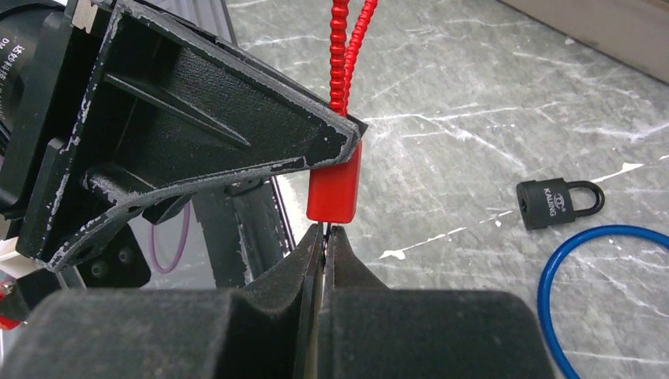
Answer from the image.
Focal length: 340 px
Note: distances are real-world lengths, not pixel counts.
measured distance the spot at pixel (47, 234) to the spot at pixel (318, 159) = 9.9 centimeters
the spot at pixel (579, 123) / the spot at pixel (648, 307) distance = 22.0 centimeters
the spot at pixel (580, 290) camera distance = 38.6 centimeters
estimated depth of the spot at pixel (261, 125) = 11.6 centimeters
